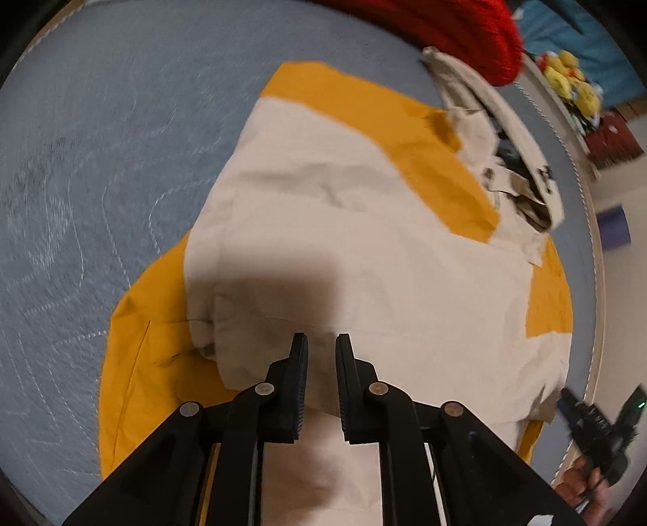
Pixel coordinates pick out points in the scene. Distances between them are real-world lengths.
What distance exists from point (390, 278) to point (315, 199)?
0.073 metres

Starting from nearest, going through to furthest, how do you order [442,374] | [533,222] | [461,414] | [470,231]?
[461,414] < [442,374] < [470,231] < [533,222]

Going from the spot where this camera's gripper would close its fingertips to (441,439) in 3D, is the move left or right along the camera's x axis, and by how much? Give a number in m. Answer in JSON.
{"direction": "right", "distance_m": 0.037}

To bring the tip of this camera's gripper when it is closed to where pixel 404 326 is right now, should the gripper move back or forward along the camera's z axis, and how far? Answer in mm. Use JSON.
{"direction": "forward", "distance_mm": 36}

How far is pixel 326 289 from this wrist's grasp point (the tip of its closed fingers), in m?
0.031

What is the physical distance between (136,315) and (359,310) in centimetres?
14.1

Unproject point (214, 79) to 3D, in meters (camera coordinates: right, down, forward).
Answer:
(-0.109, -0.199, 0.178)

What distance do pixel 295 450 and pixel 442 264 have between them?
176 mm

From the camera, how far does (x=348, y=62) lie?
240 millimetres

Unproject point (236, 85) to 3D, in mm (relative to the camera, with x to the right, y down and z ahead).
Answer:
(-85, -187, 184)

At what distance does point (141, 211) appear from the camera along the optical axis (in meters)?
0.145

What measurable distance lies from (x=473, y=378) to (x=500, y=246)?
0.147 meters

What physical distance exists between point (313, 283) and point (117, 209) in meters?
0.160

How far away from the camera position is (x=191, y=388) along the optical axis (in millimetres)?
126

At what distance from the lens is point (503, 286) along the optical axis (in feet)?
0.700

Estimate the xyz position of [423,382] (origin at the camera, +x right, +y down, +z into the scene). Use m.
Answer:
(0.077, 0.081, 0.167)

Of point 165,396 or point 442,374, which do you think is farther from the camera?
point 442,374

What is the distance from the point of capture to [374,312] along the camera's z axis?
159mm

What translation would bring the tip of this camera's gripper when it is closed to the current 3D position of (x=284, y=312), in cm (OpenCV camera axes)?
(-2.1, -1.4, 0.7)

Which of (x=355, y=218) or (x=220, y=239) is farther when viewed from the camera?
(x=355, y=218)

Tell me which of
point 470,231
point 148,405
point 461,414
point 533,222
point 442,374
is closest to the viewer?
point 461,414

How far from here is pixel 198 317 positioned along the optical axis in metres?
0.128

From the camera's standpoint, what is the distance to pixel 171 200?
0.504 feet

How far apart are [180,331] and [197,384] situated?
0.034m

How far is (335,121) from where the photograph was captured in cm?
16.5

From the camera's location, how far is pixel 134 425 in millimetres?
109

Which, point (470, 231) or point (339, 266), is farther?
point (470, 231)
